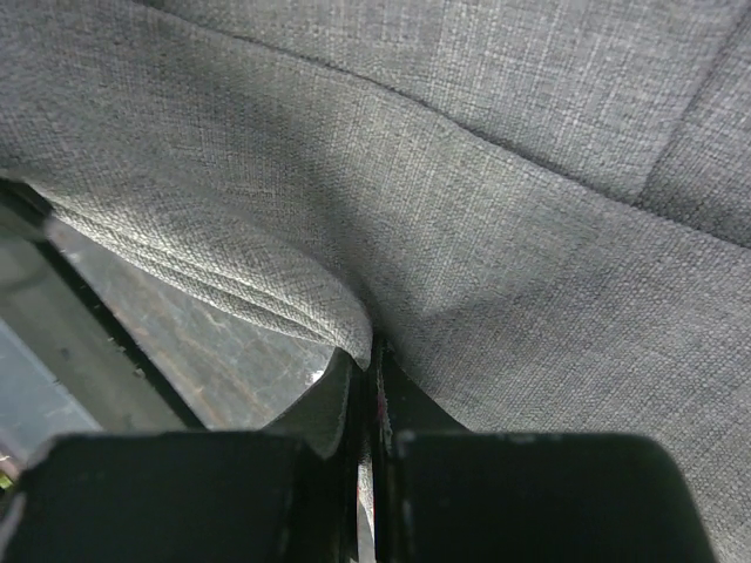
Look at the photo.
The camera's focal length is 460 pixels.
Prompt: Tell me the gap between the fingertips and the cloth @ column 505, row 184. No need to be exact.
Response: About 71 millimetres.

